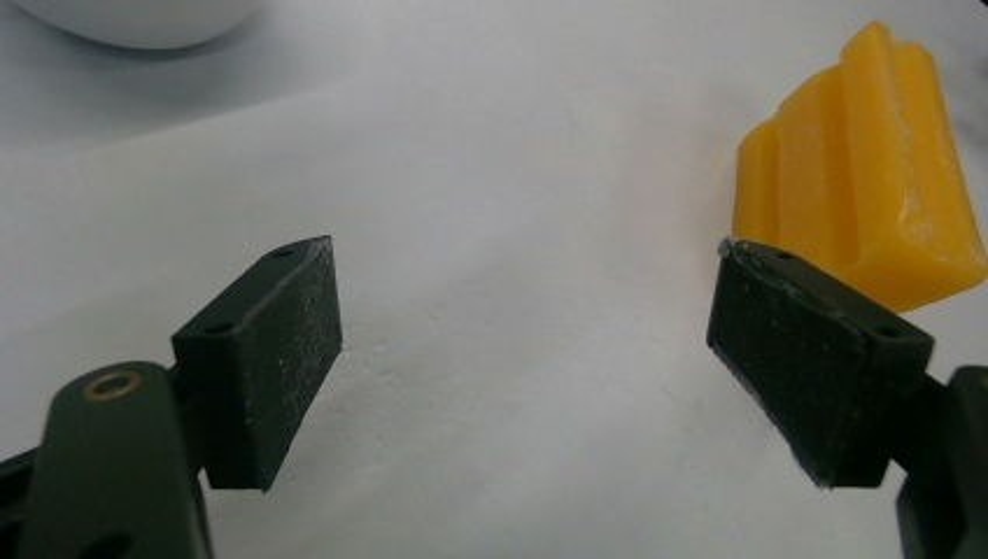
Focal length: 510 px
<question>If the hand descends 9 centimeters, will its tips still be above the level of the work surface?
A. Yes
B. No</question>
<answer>B.</answer>
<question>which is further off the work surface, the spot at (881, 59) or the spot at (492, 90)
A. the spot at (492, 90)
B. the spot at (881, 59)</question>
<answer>B.</answer>
